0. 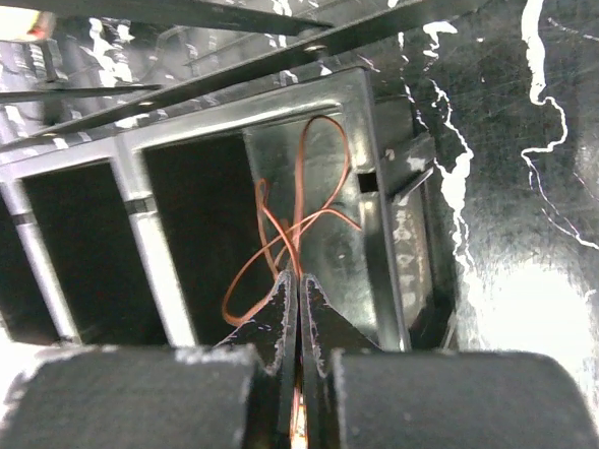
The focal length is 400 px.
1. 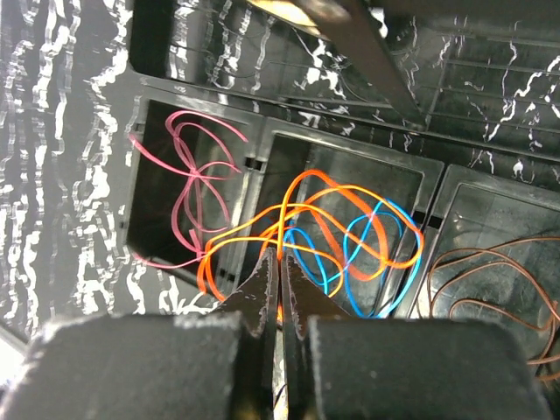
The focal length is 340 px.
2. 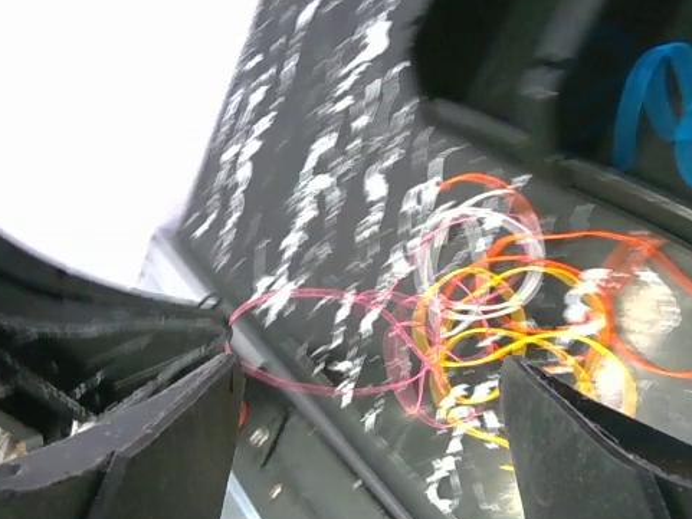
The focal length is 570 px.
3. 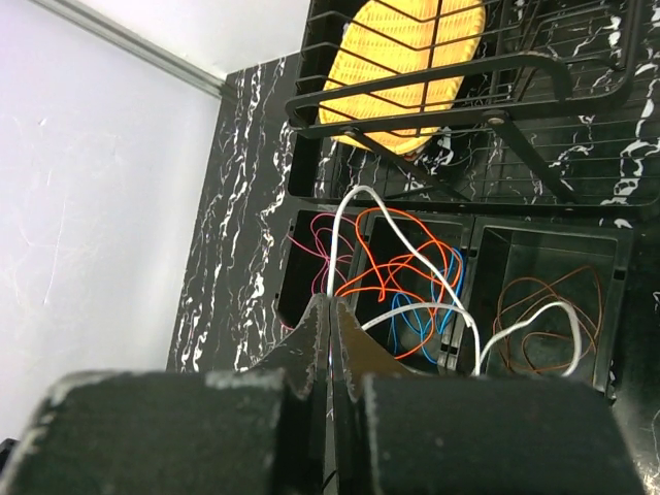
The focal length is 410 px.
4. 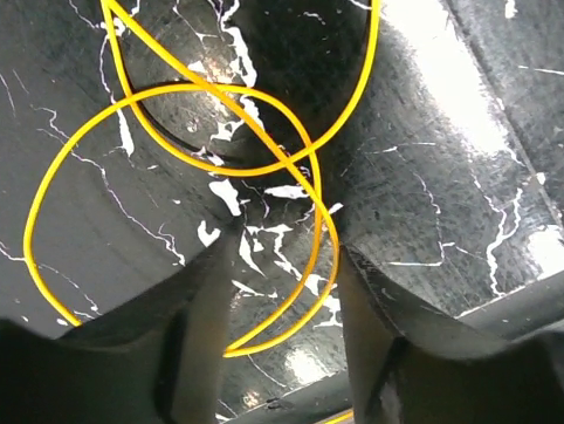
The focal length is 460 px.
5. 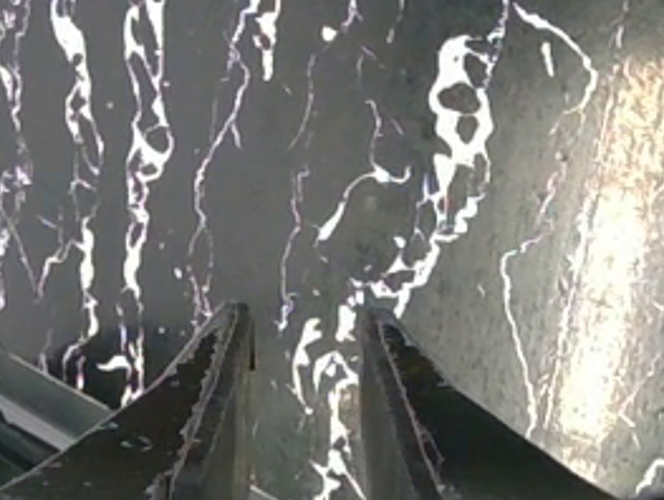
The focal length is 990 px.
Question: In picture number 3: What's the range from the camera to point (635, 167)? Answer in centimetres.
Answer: 36.0 cm.

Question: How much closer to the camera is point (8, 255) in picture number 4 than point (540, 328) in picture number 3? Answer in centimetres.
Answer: 21.3 cm.

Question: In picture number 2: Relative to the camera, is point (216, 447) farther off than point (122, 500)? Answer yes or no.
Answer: Yes.

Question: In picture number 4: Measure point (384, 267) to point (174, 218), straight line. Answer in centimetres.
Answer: 7.5 cm.

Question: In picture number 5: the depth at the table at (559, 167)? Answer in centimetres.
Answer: 32.3 cm.

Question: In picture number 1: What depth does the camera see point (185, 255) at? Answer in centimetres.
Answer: 35.4 cm.

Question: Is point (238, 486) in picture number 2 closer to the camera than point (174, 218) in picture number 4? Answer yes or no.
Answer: No.

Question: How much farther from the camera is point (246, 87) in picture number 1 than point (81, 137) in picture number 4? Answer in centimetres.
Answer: 18.0 cm.

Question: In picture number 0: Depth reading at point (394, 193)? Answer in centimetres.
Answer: 13.4 cm.

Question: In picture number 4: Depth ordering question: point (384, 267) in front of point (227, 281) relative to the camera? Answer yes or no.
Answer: No.

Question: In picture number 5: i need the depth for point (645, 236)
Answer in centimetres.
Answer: 30.9 cm.

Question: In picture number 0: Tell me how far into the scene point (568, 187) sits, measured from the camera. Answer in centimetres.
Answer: 16.6 cm.

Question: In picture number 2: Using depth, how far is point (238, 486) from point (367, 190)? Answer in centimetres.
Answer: 32.9 cm.

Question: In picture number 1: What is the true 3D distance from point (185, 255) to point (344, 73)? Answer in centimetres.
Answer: 23.1 cm.

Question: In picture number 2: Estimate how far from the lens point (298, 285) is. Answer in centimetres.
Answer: 55.3 cm.

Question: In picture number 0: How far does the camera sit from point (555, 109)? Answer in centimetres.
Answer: 16.0 cm.

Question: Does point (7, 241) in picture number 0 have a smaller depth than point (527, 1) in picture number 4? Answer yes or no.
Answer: No.

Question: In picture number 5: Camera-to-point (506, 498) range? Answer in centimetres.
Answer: 8.0 cm.

